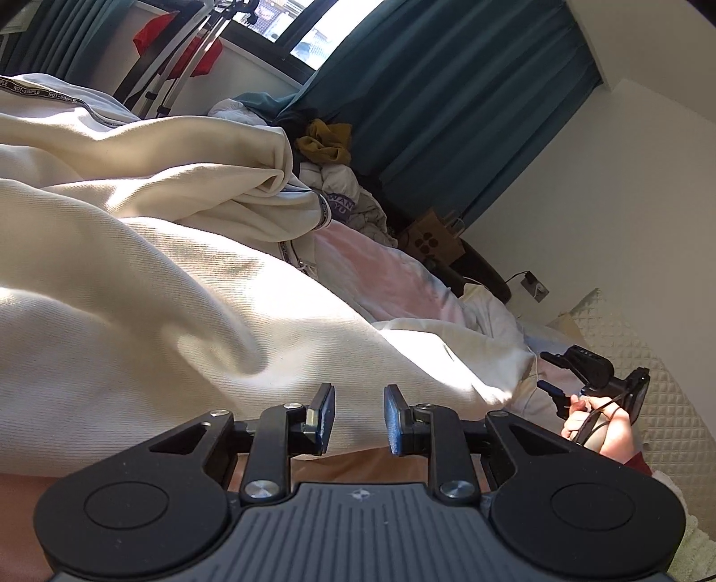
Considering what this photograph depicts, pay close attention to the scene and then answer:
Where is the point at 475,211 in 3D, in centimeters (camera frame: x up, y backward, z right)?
(69.7, -213.0, 76.5)

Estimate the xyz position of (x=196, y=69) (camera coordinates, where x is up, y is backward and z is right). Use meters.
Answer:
(1.000, -0.981, -0.680)

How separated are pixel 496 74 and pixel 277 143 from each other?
176.1 centimetres

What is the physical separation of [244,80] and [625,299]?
2103mm

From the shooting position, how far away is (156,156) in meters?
0.278

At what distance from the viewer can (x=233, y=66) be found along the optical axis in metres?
1.117

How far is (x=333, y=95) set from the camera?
126.7 cm

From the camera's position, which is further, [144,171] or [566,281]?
[566,281]

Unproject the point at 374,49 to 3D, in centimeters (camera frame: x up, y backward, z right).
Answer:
(119.1, -116.9, 5.5)

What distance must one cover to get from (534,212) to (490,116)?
0.660 meters

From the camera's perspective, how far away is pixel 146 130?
25.6 centimetres

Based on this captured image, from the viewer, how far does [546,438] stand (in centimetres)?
7.9

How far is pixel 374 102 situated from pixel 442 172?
63.7 cm

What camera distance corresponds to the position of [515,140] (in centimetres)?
180.2

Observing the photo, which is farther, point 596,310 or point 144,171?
point 596,310

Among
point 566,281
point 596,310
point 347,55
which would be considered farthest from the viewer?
point 566,281

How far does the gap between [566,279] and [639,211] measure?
627 mm

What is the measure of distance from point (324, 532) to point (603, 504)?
0.056m

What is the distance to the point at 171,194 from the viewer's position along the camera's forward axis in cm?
25.8

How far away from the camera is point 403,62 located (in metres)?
1.279

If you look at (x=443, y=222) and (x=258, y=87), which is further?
(x=443, y=222)

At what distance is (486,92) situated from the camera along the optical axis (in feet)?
5.034

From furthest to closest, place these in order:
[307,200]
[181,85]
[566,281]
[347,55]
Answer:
[566,281] > [347,55] > [181,85] > [307,200]
